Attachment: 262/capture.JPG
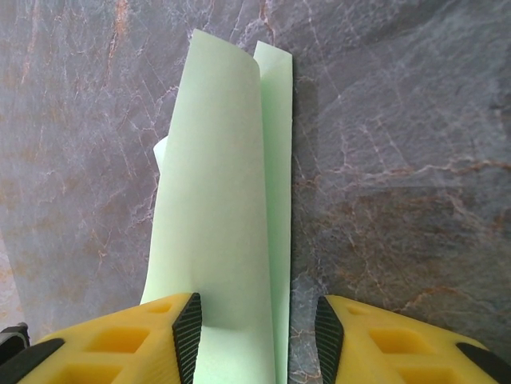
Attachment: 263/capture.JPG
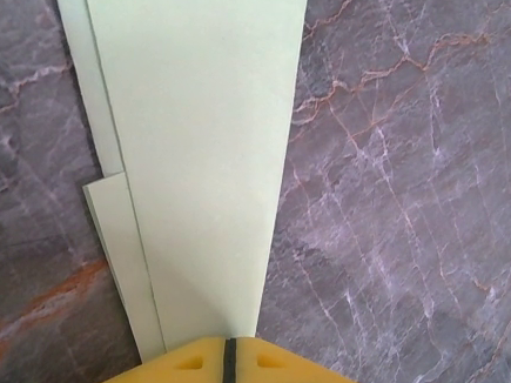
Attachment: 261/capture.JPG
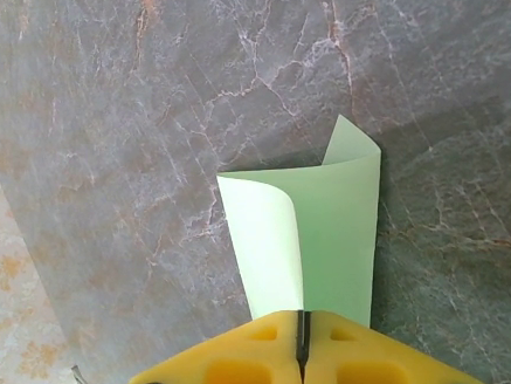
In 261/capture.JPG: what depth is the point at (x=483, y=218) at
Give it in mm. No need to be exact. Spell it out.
Eighty-seven millimetres.
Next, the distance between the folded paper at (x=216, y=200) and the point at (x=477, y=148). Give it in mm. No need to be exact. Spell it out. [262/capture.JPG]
Sixty-five millimetres.
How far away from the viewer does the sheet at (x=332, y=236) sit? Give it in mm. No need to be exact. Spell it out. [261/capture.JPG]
One hundred thirteen millimetres.
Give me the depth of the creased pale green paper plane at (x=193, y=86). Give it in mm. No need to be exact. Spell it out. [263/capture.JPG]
Eighty-three millimetres.
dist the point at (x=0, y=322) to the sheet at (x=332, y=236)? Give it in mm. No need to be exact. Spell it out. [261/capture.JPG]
Six hundred ninety-five millimetres.
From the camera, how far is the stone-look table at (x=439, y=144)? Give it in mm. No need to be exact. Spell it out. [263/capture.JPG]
One hundred thirty-two millimetres.
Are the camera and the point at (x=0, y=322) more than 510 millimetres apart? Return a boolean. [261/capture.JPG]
True
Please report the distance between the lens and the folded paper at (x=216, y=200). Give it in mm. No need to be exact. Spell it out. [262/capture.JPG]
Ninety-three millimetres.
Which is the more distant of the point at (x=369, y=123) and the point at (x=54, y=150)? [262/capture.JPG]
The point at (x=54, y=150).
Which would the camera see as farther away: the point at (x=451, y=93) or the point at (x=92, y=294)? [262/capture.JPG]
The point at (x=92, y=294).
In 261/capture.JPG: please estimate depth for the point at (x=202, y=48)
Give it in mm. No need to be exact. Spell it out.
One hundred forty-three millimetres.
